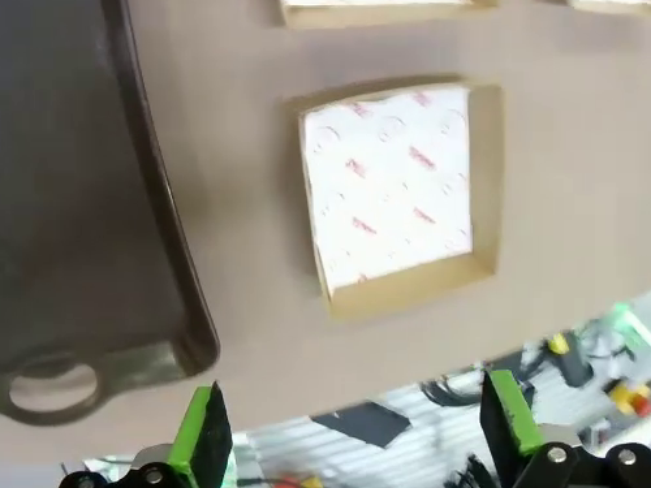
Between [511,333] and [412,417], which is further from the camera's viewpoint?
[412,417]

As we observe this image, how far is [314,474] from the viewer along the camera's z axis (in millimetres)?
658

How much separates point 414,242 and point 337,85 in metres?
0.13

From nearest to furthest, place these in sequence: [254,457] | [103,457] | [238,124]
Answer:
[238,124] < [103,457] < [254,457]

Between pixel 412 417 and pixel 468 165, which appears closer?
pixel 468 165

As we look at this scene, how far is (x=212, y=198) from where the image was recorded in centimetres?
28.4

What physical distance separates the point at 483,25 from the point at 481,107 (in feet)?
0.18

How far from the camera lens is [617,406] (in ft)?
2.61

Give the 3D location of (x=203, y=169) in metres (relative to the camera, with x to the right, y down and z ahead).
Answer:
(-0.073, -0.044, 0.274)

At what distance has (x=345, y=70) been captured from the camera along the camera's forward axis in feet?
0.88

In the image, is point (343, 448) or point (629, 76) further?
point (343, 448)

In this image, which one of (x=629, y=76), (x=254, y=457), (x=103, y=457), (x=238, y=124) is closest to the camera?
(x=238, y=124)

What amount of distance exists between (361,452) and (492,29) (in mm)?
597

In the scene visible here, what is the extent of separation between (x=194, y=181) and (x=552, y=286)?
32.0 centimetres

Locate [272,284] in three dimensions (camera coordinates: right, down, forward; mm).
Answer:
(-36, 28, 322)

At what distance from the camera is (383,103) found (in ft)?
0.93

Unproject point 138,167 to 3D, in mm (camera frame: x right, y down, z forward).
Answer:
(-110, -45, 260)

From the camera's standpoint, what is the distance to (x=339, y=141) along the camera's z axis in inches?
11.27

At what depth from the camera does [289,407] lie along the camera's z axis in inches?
15.02

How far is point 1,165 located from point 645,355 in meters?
0.88

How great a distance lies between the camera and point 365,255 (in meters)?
0.33

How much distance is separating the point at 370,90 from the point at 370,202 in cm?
7.5

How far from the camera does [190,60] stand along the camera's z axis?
24.3cm
